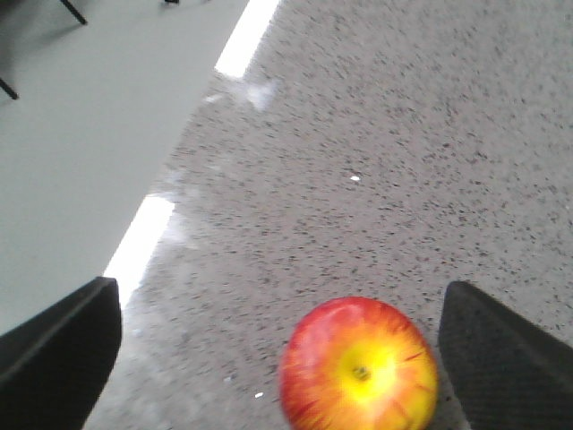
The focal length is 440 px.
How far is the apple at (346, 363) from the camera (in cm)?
19.6
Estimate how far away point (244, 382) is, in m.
0.250
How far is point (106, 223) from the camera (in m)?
1.223
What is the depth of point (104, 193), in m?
1.260
